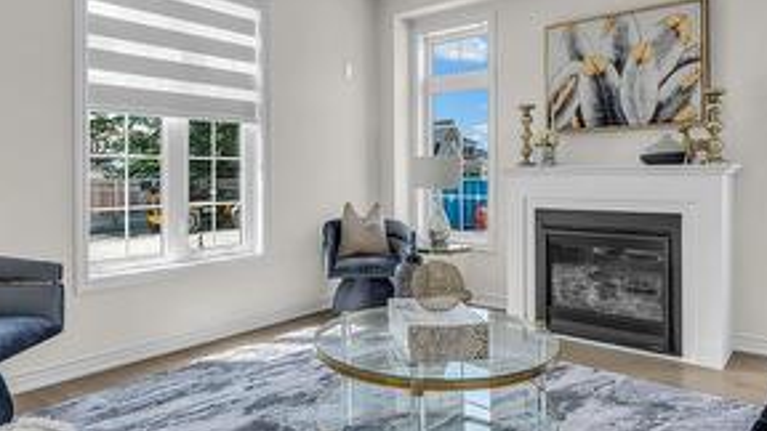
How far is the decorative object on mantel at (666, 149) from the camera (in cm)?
380.3
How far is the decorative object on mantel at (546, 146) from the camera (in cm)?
438.7
